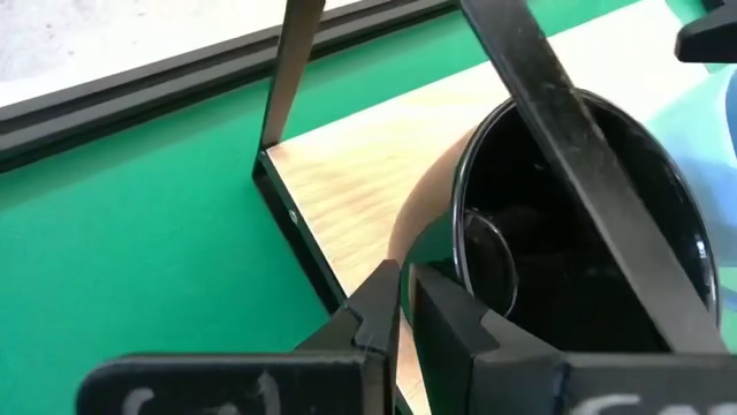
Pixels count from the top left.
Operator: For this photo, is the shelf board near column 344, row 189 or the spot at pixel column 472, row 326 closer to the camera?
Robot: That's the spot at pixel column 472, row 326.
Operator: For this photo, is the spot at pixel column 468, row 356 or the spot at pixel column 256, row 102 closer to the camera?
Robot: That's the spot at pixel column 468, row 356.
Operator: For this photo, is the spot at pixel column 135, row 326 or the spot at pixel column 456, row 121 closer to the camera?
Robot: That's the spot at pixel column 135, row 326.
Operator: For this photo, is the spot at pixel column 488, row 336 or the spot at pixel column 601, row 110 closer to the camera?
Robot: That's the spot at pixel column 488, row 336.
Operator: Please compute the straight-line distance between the spot at pixel column 488, row 336 and the shelf board near column 344, row 189. Answer in m.
Robot: About 0.134m apart.
